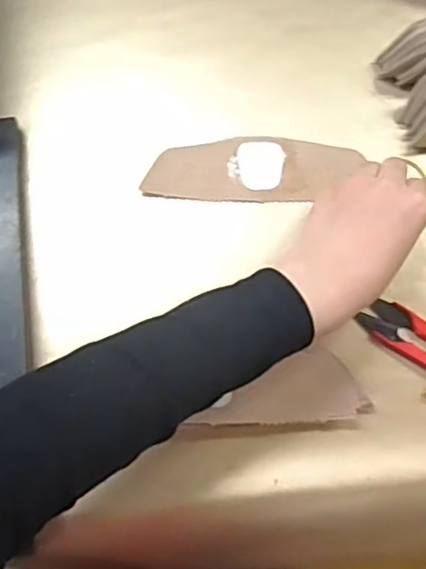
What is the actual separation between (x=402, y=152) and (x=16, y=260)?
0.30 meters

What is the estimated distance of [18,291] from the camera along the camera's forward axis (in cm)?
43.3

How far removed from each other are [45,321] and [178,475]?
139 mm

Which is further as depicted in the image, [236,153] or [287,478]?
[236,153]

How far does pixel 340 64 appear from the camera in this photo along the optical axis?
0.49 meters

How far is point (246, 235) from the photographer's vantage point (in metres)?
0.47

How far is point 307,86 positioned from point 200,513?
0.32 meters

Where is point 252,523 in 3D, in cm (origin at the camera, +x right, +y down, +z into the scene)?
(2.5, 15.5, 44.4)

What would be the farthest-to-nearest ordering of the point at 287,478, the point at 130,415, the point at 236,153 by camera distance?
the point at 236,153, the point at 287,478, the point at 130,415

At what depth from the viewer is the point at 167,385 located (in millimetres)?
338

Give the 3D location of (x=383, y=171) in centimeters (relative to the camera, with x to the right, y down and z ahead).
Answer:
(11.5, -7.7, 43.0)

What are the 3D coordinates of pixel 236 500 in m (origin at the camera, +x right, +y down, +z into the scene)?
(0.014, 0.139, 0.436)

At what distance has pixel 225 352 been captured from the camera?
34.9cm

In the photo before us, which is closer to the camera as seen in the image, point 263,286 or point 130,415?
point 130,415

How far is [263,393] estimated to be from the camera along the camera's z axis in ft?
1.42

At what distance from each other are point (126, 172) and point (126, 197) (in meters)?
0.02

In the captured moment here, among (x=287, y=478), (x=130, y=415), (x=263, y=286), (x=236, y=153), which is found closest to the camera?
(x=130, y=415)

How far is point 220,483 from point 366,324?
5.77 inches

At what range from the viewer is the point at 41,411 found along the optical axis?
1.025ft

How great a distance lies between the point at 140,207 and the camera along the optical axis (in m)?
0.47

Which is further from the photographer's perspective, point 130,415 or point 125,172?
point 125,172

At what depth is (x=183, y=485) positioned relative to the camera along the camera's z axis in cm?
43.2

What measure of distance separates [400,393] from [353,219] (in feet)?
0.42
